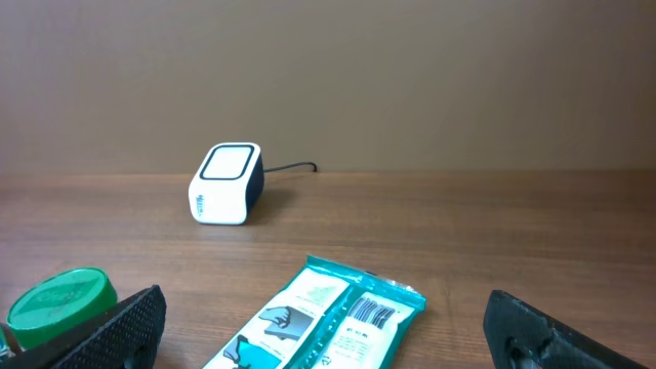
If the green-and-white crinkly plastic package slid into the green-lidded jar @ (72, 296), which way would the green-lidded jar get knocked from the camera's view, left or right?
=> left
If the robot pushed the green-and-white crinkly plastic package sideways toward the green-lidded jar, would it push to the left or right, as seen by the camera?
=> left
